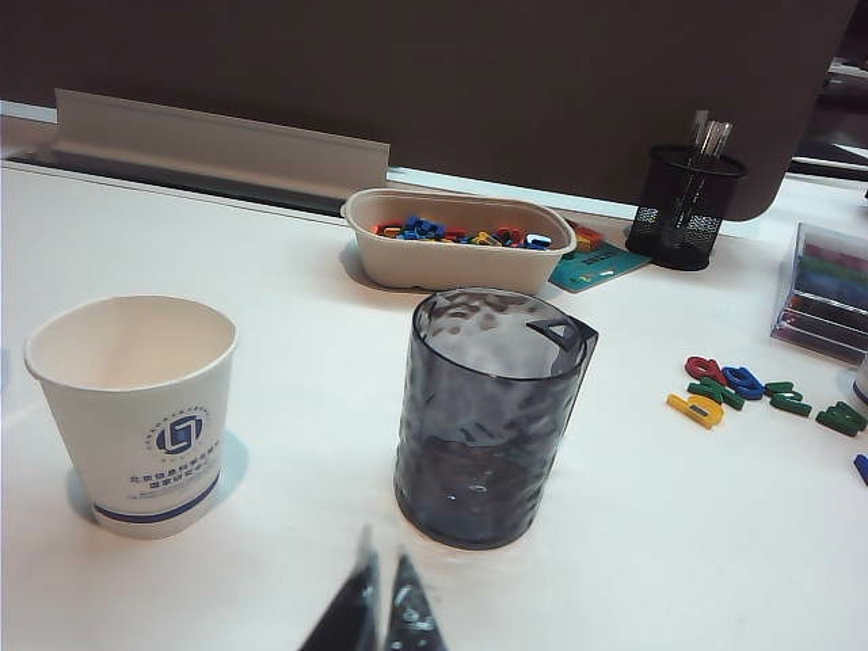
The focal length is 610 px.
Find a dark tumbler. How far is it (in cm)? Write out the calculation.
Location: (498, 360)
Edges: (431, 536), (517, 293)
Size in pixels = √((517 - 431)² + (536 - 293)²) = 258 px
Physical size ≈ 12.0 cm
Depth = focal length · physical size / size in pixels = 610 · 12.0 / 258 = 28.4 cm
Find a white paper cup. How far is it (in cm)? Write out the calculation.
Location: (130, 369)
Edges: (109, 299), (205, 510)
Size in pixels = √((205 - 109)² + (510 - 299)²) = 232 px
Physical size ≈ 10.0 cm
Depth = focal length · physical size / size in pixels = 610 · 10.0 / 232 = 26.3 cm
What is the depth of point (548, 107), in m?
0.642
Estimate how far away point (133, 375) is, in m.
0.280
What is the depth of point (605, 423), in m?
0.374
